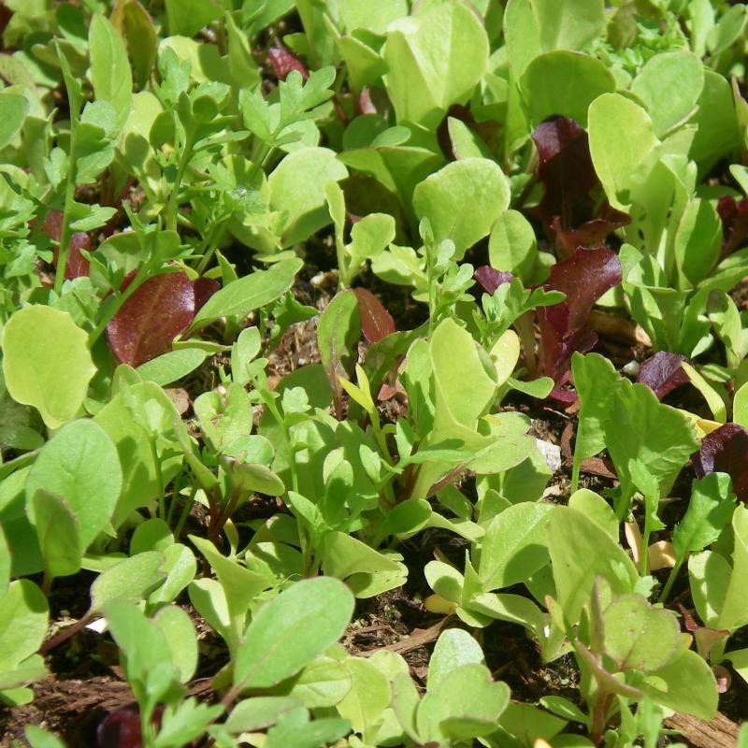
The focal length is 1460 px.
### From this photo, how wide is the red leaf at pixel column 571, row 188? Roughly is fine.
2 cm

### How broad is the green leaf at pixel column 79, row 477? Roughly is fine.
2 cm

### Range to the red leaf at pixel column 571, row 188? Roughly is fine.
43 cm

